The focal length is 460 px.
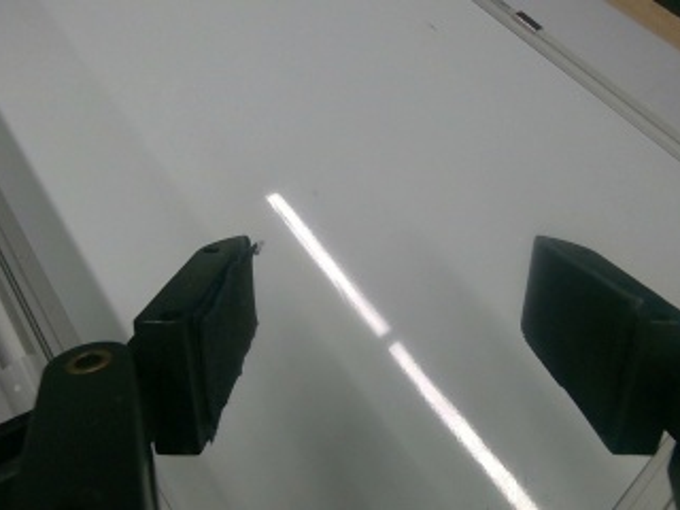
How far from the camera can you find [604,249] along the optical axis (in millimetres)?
195

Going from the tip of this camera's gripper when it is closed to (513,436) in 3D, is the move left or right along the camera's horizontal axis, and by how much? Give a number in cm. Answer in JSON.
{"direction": "right", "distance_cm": 4.4}

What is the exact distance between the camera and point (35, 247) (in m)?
0.156

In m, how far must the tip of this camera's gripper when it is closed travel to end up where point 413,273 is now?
0.064

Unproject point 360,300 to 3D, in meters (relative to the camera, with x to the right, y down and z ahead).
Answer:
(0.007, 0.016, 0.164)

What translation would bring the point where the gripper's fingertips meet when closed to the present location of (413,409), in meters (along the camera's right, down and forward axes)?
(0.011, 0.041, 0.035)

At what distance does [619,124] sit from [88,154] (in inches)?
10.09

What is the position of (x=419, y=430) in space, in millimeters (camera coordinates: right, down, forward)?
(25, 55, 144)

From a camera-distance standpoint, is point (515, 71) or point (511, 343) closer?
point (511, 343)

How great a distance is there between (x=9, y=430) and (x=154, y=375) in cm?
1.9

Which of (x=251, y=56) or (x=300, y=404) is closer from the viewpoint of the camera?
(x=300, y=404)

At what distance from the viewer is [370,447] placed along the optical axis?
0.458ft

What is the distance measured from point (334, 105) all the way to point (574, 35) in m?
0.188

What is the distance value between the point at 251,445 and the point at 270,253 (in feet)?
0.214

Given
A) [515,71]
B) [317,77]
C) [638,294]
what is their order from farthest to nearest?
[515,71]
[317,77]
[638,294]

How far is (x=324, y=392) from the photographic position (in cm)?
14.6

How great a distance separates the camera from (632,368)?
7.1cm

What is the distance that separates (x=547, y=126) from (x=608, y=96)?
0.181 ft

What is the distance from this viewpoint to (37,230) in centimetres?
16.0

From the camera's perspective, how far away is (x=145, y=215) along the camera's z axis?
0.169m

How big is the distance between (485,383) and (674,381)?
0.089m

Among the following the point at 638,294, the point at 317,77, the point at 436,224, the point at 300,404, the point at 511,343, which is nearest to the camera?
the point at 638,294

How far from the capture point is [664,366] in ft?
0.228

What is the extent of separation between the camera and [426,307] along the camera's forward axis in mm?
167

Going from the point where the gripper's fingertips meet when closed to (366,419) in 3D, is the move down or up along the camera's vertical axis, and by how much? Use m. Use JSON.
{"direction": "down", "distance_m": 0.043}

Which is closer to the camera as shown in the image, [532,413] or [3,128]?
[532,413]

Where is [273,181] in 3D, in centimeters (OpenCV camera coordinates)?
(-2.7, -2.9, 18.6)
